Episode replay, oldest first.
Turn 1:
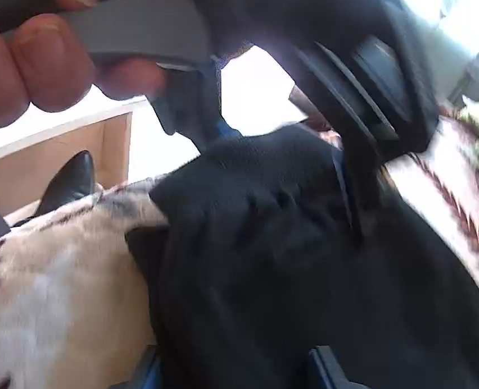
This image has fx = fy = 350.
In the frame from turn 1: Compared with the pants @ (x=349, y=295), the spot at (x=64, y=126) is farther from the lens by 30.4 cm.
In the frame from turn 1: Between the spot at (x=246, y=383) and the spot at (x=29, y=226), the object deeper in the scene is the spot at (x=29, y=226).
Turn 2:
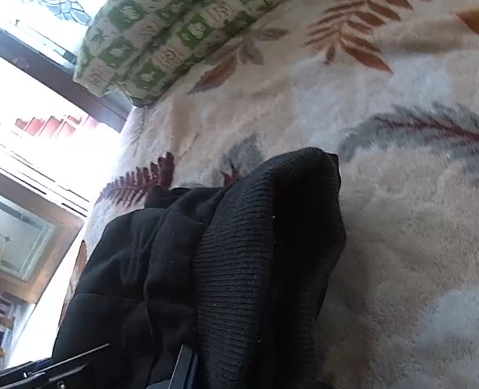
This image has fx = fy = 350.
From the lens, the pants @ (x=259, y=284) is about 8.6 cm away.
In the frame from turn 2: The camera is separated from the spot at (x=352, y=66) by 23.1 cm.
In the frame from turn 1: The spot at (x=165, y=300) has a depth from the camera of 12.3 cm.
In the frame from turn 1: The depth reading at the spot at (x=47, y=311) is 12.1 cm.
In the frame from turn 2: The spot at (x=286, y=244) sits 10.4 cm from the camera.
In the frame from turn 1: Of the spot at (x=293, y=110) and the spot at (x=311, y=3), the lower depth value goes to the spot at (x=311, y=3).
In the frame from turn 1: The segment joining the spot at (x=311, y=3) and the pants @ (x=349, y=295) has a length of 12.0 cm.
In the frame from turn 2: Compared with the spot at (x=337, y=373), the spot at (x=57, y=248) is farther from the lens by 198.4 cm.
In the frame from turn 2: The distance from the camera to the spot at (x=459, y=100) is 15.6 cm.
